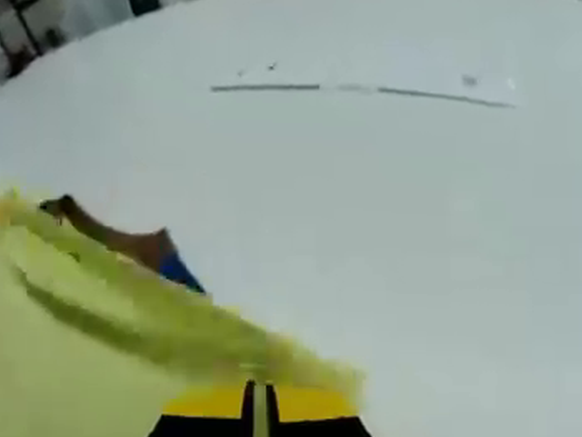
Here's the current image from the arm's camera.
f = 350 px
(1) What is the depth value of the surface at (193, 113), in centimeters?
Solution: Close to 32 centimeters.
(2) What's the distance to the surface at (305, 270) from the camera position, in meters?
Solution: Close to 0.17 meters.
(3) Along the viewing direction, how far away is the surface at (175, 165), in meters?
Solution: Roughly 0.26 meters.
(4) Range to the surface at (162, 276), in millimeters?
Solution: 176 millimeters from the camera.
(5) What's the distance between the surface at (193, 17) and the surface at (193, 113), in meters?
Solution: Around 0.53 meters.
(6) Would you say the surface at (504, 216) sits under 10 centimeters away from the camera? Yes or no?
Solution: no
